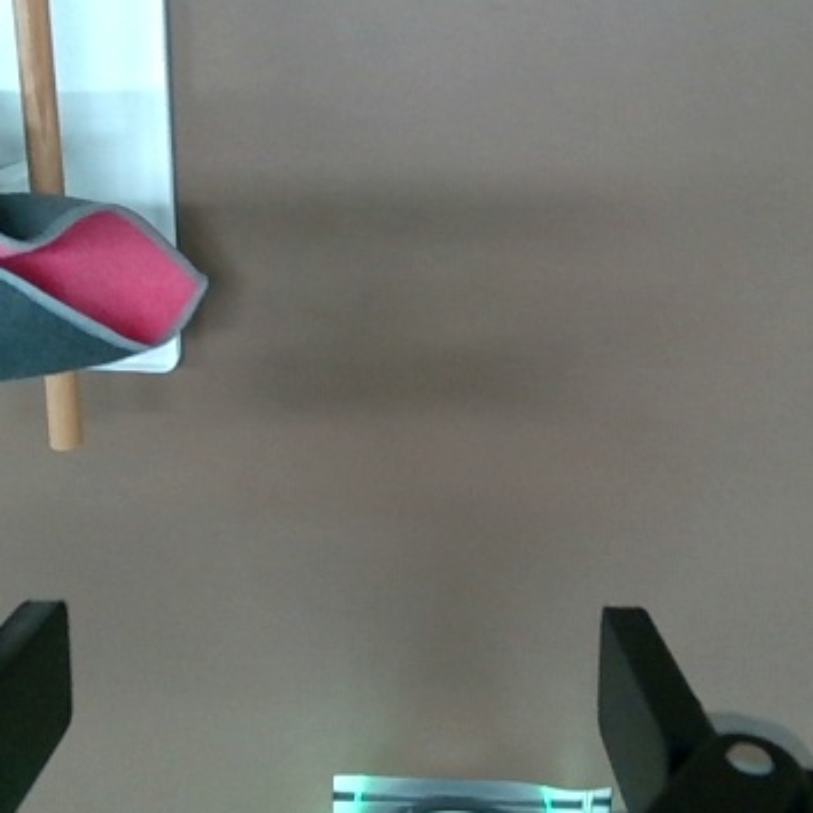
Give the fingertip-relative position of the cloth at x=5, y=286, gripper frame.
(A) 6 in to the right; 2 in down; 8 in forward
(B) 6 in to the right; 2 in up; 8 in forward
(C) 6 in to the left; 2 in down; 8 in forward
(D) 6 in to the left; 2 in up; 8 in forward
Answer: D
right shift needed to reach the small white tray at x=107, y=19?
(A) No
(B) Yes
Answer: A
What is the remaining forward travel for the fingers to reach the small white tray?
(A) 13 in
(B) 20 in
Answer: A
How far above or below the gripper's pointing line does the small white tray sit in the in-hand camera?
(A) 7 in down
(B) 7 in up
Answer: B
